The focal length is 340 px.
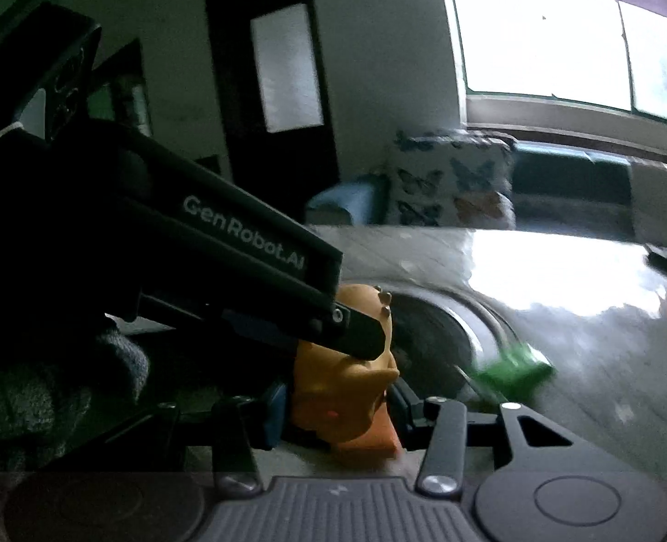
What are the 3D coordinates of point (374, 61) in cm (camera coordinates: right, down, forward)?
(23.0, -122.2, 172.7)

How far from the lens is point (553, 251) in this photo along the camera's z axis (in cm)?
45.2

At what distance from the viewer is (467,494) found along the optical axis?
4.7cm

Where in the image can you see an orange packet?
[370, 437]

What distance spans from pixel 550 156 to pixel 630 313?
1.542m

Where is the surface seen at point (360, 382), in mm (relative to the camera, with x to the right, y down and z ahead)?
(12, 48, 145)

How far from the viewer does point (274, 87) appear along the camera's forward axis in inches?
92.84

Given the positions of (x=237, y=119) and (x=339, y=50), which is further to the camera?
(x=237, y=119)

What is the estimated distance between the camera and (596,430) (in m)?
0.177

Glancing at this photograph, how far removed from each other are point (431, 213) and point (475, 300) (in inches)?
48.57

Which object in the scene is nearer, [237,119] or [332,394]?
[332,394]

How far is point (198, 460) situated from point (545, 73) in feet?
9.202

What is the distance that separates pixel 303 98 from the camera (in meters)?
2.343

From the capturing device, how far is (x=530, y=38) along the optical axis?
5.792ft

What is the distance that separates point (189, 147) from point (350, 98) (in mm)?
1376

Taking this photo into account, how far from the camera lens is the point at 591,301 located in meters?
0.321

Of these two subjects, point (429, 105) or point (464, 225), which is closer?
point (464, 225)

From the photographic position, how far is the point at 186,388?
0.291m
